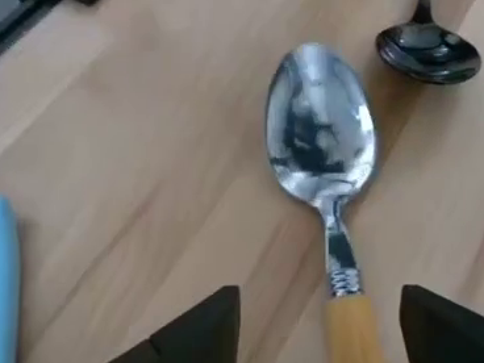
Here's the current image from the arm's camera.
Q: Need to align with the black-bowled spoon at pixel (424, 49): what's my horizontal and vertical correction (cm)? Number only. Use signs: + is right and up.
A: 4.6, 6.3
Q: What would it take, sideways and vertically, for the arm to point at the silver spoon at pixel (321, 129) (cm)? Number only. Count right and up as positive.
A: 0.5, 3.5
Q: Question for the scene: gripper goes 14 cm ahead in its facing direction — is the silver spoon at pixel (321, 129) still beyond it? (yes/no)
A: No.
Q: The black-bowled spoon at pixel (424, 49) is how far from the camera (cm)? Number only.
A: 16.5
